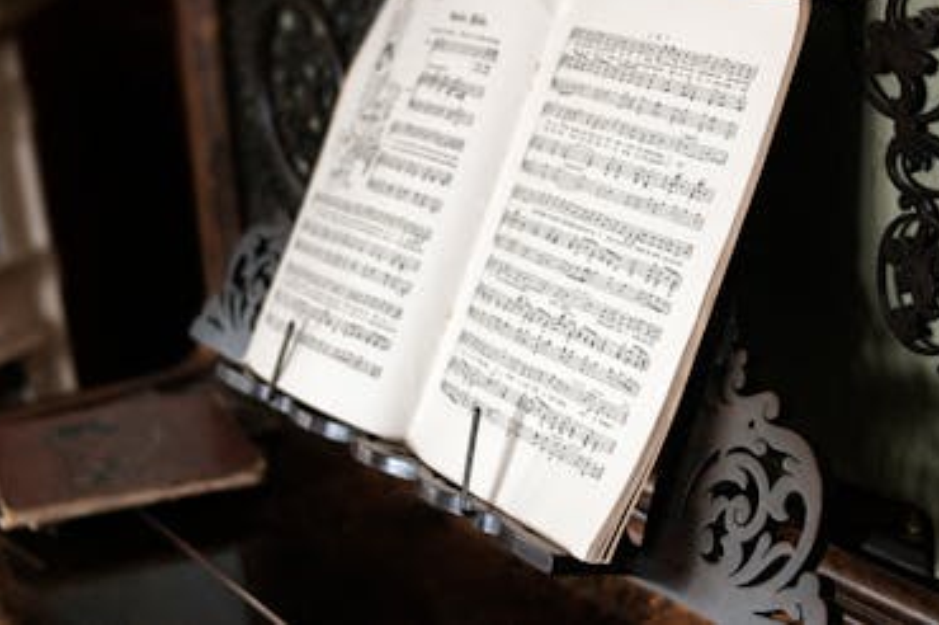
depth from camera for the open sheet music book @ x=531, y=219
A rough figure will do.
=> 112 cm
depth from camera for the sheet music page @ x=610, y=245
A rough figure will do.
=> 108 cm
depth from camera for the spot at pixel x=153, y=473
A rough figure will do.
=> 126 cm
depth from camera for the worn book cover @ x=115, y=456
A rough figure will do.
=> 128 cm
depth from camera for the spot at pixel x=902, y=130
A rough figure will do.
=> 106 cm
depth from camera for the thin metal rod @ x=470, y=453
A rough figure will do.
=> 110 cm
